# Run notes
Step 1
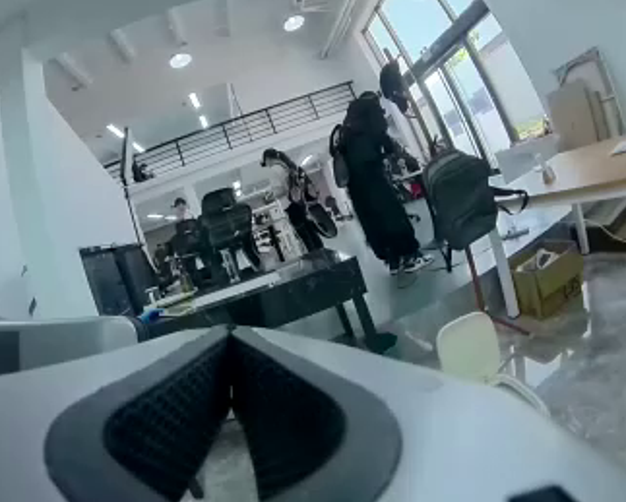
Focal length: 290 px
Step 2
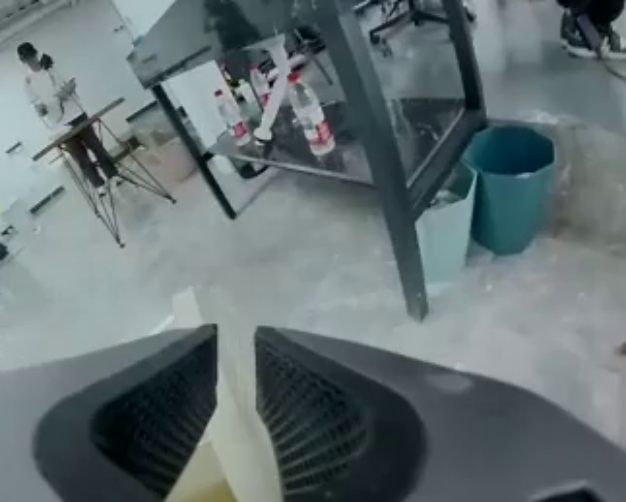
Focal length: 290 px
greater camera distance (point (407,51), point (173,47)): Point (407,51).
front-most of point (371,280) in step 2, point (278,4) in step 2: Point (278,4) in step 2.
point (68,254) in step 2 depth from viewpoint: 1.75 m.
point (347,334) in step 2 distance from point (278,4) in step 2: 0.77 m.
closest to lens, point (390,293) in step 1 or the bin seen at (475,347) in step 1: The bin seen at (475,347) in step 1.
